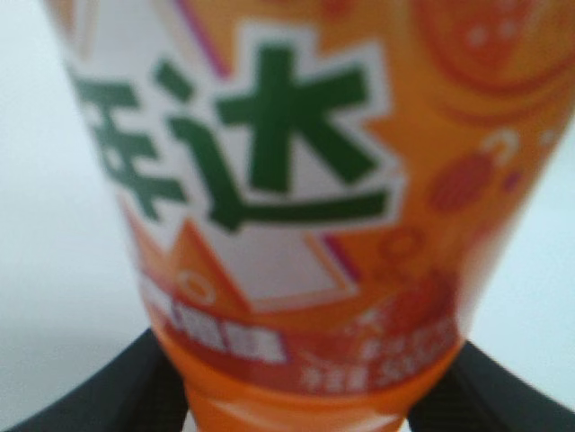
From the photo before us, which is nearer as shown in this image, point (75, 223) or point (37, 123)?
point (75, 223)

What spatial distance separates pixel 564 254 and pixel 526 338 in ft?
0.185

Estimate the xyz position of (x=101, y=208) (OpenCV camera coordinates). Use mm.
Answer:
(-95, 4, 228)

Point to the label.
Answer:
(269, 180)

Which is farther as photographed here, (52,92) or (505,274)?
(52,92)

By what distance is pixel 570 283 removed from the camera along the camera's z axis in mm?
200

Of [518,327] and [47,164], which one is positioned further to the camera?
[47,164]

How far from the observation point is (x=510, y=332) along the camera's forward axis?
0.182 metres

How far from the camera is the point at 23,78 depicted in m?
0.315

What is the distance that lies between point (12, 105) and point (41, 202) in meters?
0.104

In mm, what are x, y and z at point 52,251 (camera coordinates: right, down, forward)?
(-108, 23, 205)

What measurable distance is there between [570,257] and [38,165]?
0.919ft

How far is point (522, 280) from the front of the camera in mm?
201

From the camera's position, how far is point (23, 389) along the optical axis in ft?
0.522

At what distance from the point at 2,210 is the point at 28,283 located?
5.3 centimetres

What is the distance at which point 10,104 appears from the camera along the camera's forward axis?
0.292 metres

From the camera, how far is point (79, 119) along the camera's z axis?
11.28 inches

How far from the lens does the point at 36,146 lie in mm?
262
